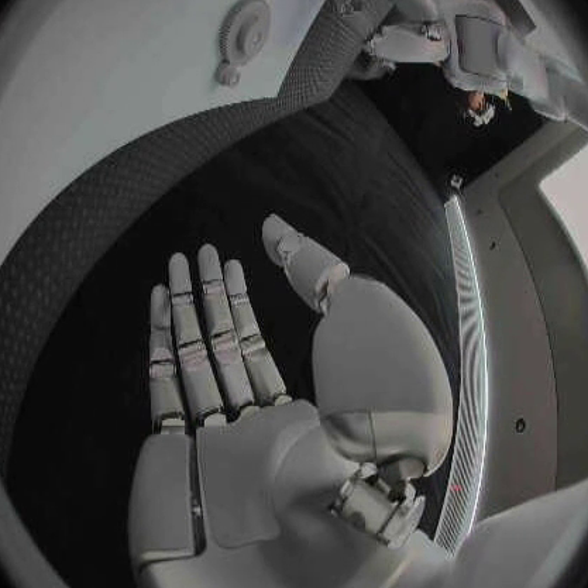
What distance separates the spot at pixel (x=164, y=116) from the camera in cm?
about 11.8cm
Looking at this photo, is the spot at pixel (x=388, y=268) or the spot at pixel (x=351, y=136) farther from where the picture was taken?
the spot at pixel (x=351, y=136)
At what distance from the camera does the spot at pixel (x=436, y=330) appear in cm?
about 118.4cm
The spot at pixel (x=157, y=114) closer than 30cm to the lens? (yes/no)
yes
